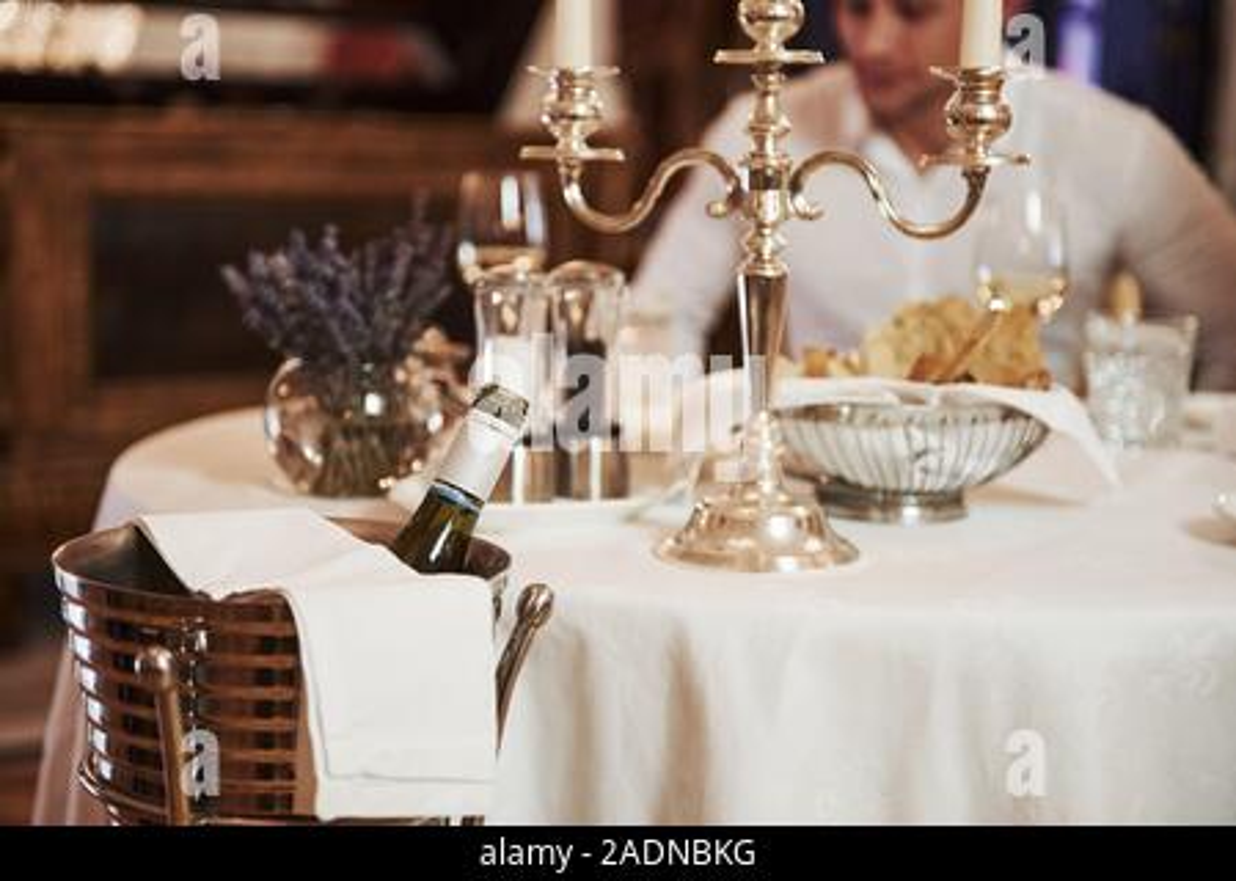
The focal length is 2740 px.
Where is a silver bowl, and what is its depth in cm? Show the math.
Position in the image: (907, 455)
Edge pixels: (791, 461), (1041, 444)
Apparent span = √((1041 - 791)² + (461 - 444)²) = 251 px
Physical span ≈ 18.6 cm
Depth = focal length × physical span / apparent span = 2740 × 18.6 / 251 = 203.0 cm
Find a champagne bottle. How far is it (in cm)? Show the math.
Position in the image: (463, 483)
Edge pixels: (419, 571), (510, 392)
Apparent span = √((510 - 419)² + (571 - 392)²) = 201 px
Physical span ≈ 12.7 cm
Depth = focal length × physical span / apparent span = 2740 × 12.7 / 201 = 173.1 cm
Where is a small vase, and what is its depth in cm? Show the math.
Position in the image: (356, 425)
Edge pixels: (268, 439), (455, 411)
Apparent span = √((455 - 268)² + (439 - 411)²) = 189 px
Physical span ≈ 14.8 cm
Depth = focal length × physical span / apparent span = 2740 × 14.8 / 189 = 214.6 cm
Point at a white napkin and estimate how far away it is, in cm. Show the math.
Position in the image: (1036, 406)
Edge pixels: (689, 389), (1107, 450)
Apparent span = √((1107 - 689)² + (450 - 389)²) = 422 px
Physical span ≈ 32.1 cm
Depth = focal length × physical span / apparent span = 2740 × 32.1 / 422 = 208.4 cm
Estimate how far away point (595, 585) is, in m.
1.860
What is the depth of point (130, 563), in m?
1.788
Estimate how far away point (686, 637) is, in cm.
181.6
